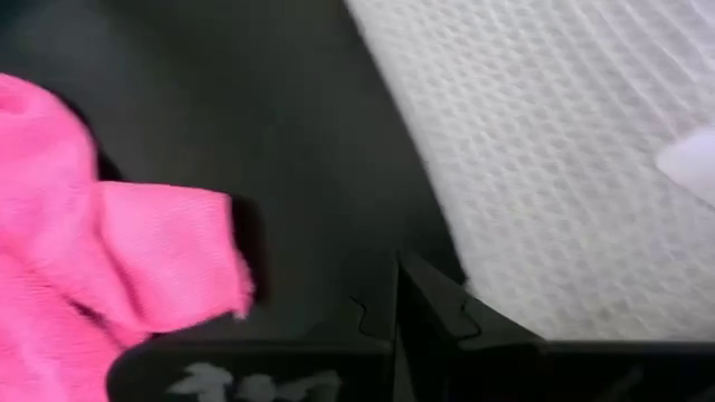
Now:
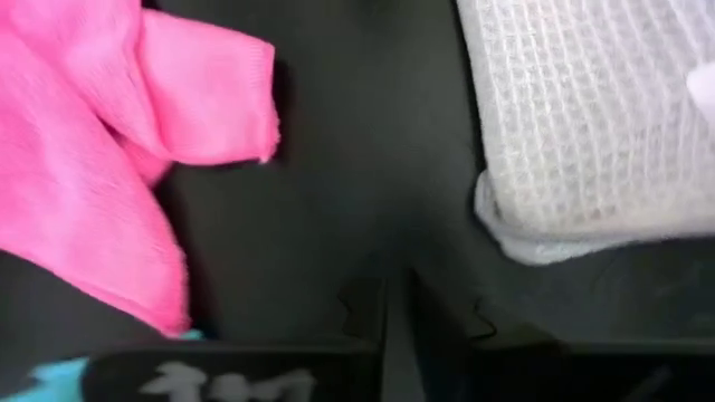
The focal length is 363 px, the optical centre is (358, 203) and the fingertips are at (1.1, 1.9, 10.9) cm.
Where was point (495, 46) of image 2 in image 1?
[449, 154]
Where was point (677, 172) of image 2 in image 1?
[683, 247]
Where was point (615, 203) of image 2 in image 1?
[622, 300]
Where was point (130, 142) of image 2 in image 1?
[106, 320]
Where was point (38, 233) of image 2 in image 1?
out of view
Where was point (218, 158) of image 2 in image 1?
[194, 318]
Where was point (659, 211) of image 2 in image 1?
[674, 296]
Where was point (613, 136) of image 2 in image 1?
[601, 228]
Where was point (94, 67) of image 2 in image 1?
[59, 253]
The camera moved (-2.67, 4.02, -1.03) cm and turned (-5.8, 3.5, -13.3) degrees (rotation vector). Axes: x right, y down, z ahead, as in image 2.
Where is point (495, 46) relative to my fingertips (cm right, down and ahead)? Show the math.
Same point in image 1: (449, 154)
Lens distortion: small
Without the rotation = (449, 154) rotated by (5.8, -3.5, 13.3) degrees = (440, 137)
Shift in y = 137 − 46 = 91 px
Pixels from centre = 137 − 203 = -66 px
Depth = (focal length × move down − pixels from centre × move ahead) ÷ shift = (363 × 4.02 − (-66) × (-1.03)) ÷ 91 = (1459.26 − 67.98) ÷ 91 = 1391.28 ÷ 91 = 15.3 cm
Right of the camera = (x − centre x) × depth ÷ focal length = (495 − 358) × 15.3 ÷ 363 = 5.8 cm
Down from the camera = (y − centre y) × depth ÷ focal length = (46 − 203) × 15.3 ÷ 363 = -6.6 cm
Offset = (right, down, depth) − fingertips = (5.8, -6.6, 15.3) − (1.1, 1.9, 10.9) = (4.7, -8.5, 4.4) cm
Between the fingers? no
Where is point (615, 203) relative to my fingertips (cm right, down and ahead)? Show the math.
Same point in image 1: (622, 300)
Lens distortion: small
Without the rotation = (622, 300) rotated by (5.8, -3.5, 13.3) degrees = (560, 310)
Shift in y = 310 − 203 = 107 px
Pixels from centre = 310 − 203 = 107 px
Depth = (focal length × move down − pixels from centre × move ahead) ÷ shift = (363 × 4.02 − 107 × (-1.03)) ÷ 107 = (1459.26 − (-110.21)) ÷ 107 = 1569.47 ÷ 107 = 14.7 cm
Right of the camera = (x − centre x) × depth ÷ focal length = (615 − 358) × 14.7 ÷ 363 = 10.4 cm
Down from the camera = (y − centre y) × depth ÷ focal length = (203 − 203) × 14.7 ÷ 363 = 0.0 cm
Offset = (right, down, depth) − fingertips = (10.4, 0.0, 14.7) − (1.1, 1.9, 10.9) = (9.3, -1.9, 3.8) cm
Between the fingers? no
